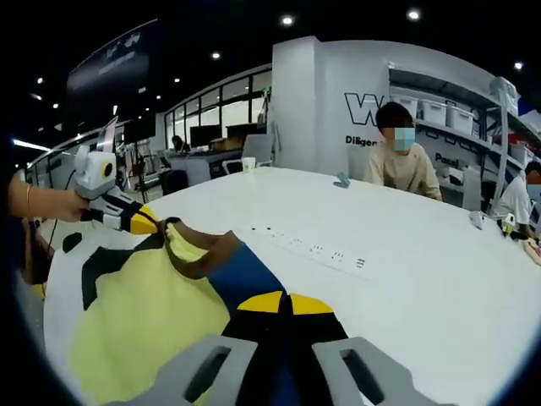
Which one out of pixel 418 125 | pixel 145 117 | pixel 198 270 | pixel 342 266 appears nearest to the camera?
pixel 198 270

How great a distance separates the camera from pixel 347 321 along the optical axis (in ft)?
0.582

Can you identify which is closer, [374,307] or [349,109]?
[374,307]

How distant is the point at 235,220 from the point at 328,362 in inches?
15.94

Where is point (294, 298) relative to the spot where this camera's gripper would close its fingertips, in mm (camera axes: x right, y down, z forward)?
(-2, -3, -29)

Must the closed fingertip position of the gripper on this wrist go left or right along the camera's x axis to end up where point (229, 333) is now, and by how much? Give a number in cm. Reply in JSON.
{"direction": "left", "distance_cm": 3.3}

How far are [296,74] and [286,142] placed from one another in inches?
41.85

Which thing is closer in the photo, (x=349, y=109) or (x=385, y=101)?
(x=385, y=101)

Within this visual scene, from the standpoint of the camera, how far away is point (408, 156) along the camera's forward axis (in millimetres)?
778

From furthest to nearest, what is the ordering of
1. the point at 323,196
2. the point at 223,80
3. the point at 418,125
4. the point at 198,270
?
the point at 223,80 → the point at 418,125 → the point at 323,196 → the point at 198,270

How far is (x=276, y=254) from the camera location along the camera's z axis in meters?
0.310

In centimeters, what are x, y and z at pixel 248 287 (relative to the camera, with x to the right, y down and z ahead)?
(-2.6, 6.4, 14.0)

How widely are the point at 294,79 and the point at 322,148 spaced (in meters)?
1.130

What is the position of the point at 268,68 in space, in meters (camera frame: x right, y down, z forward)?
(-0.228, -2.932, 2.789)

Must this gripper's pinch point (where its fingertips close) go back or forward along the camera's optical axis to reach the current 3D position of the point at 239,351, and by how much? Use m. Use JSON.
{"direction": "back", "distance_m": 0.077}

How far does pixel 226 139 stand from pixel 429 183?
2.208 m

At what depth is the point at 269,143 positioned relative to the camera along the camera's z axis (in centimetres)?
224.3

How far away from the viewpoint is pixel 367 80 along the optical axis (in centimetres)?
174.1

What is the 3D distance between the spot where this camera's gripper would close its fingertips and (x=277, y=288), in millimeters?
13

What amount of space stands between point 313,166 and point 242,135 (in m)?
1.080

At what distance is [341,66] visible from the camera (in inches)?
71.89

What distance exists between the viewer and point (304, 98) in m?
2.089

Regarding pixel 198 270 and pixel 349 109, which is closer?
pixel 198 270

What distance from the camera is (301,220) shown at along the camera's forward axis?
42.5 cm

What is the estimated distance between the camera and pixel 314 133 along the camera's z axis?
2220 mm

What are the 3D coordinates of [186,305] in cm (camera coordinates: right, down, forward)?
(-11.1, 11.2, 17.1)

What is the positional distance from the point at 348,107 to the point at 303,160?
1027 mm
